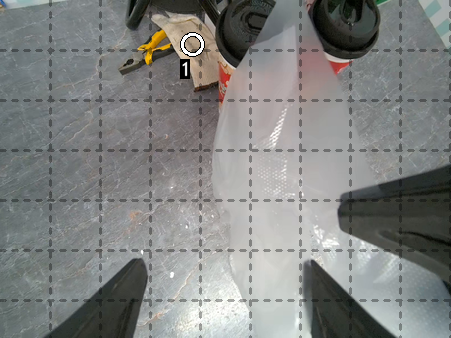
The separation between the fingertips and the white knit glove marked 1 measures 40.1 cm.
